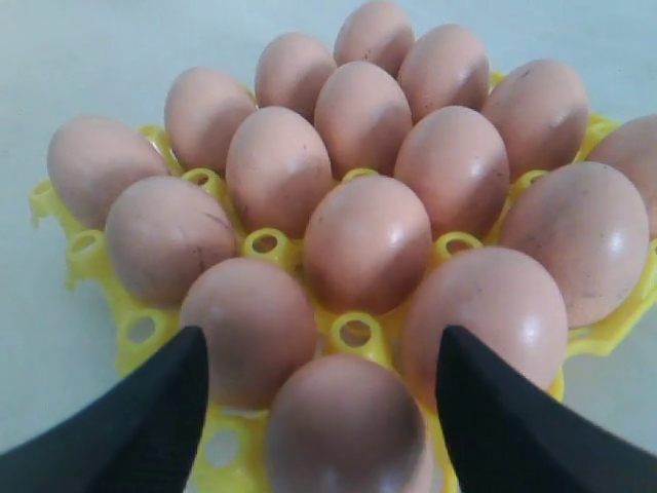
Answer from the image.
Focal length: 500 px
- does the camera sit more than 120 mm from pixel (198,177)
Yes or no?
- Yes.
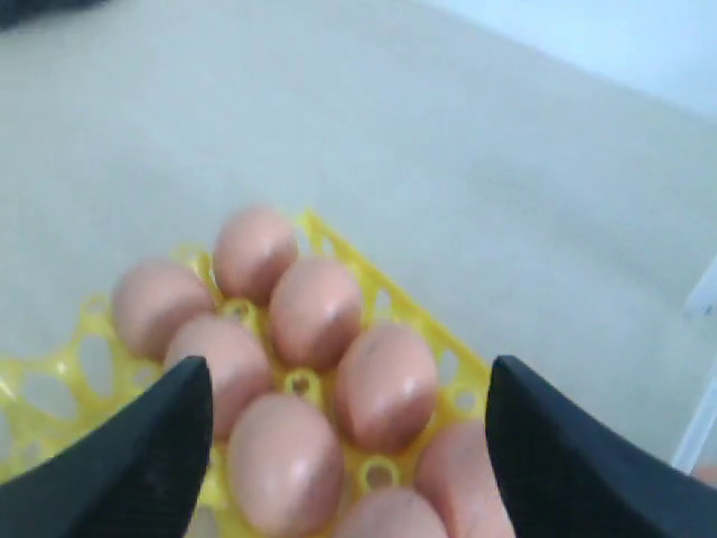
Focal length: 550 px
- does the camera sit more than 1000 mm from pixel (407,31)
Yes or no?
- No.
